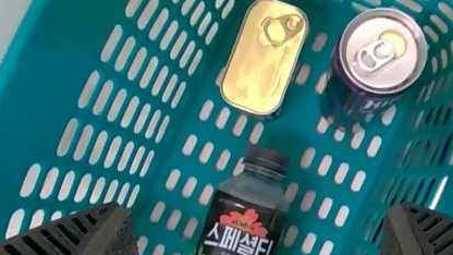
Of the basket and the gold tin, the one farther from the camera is the gold tin.
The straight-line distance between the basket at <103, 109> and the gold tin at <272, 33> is 15.8 cm.
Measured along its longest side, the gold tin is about 10.2 cm.
